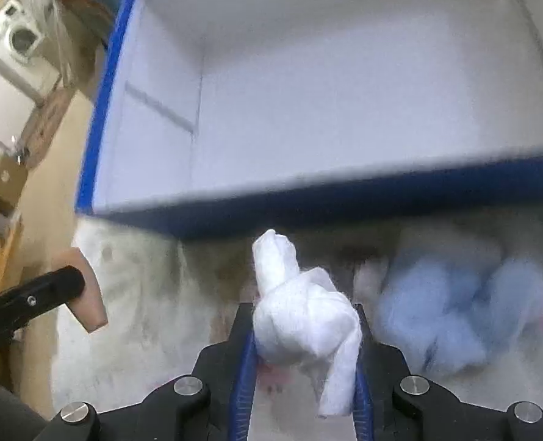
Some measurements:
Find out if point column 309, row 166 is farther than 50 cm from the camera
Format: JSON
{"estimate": false}
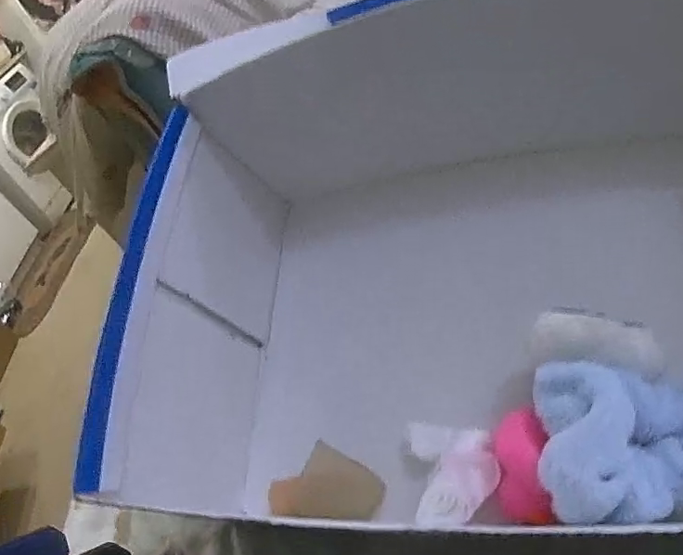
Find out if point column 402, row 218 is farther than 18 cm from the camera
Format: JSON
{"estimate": true}
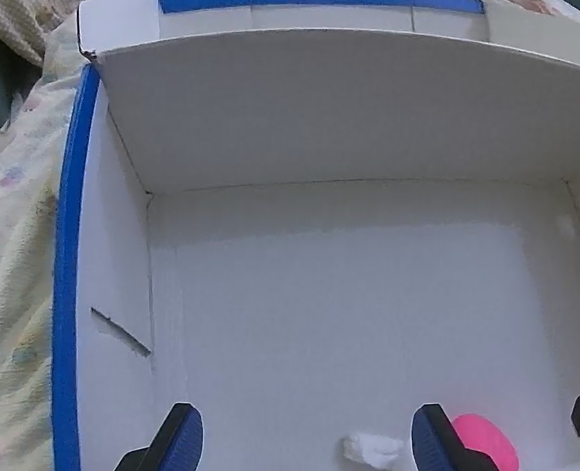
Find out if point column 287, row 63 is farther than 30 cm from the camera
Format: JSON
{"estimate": false}
